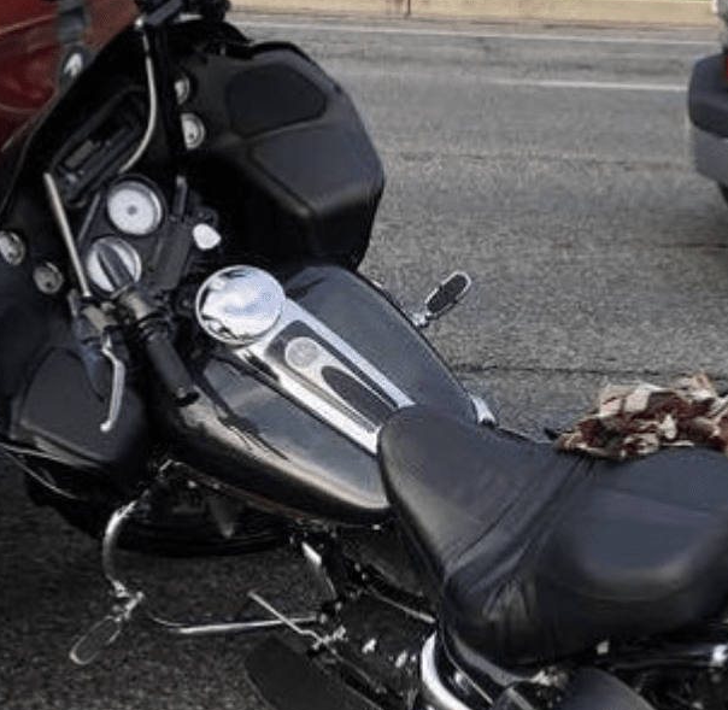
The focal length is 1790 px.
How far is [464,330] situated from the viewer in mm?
5954

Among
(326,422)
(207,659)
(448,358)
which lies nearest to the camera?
(326,422)

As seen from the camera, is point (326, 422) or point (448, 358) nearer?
point (326, 422)

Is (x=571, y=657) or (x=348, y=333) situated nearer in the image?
(x=571, y=657)

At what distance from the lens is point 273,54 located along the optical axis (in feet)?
12.5

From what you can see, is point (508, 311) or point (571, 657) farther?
point (508, 311)

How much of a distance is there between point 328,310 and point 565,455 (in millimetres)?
761

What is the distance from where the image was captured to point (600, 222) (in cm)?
735

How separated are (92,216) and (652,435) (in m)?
1.20

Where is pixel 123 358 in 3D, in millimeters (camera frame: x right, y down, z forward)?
(-439, 7, 3286)

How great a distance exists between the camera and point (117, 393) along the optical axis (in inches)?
127

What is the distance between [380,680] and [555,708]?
0.85 m

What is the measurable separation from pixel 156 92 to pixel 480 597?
1295 millimetres

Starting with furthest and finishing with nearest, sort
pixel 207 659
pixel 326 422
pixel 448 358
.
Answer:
pixel 448 358 → pixel 207 659 → pixel 326 422

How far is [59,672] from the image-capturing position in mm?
3810

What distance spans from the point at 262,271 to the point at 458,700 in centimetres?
100

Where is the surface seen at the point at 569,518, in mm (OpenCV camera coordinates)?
(300, 239, 2605)

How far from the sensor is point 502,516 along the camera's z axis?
8.98 ft

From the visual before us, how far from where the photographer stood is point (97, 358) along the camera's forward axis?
3.31 meters

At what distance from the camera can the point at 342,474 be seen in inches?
126

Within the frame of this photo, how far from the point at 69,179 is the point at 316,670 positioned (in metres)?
1.10

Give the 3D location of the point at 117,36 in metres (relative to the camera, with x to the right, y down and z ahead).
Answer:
(-0.46, -0.59, 3.36)

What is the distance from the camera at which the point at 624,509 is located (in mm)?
2558
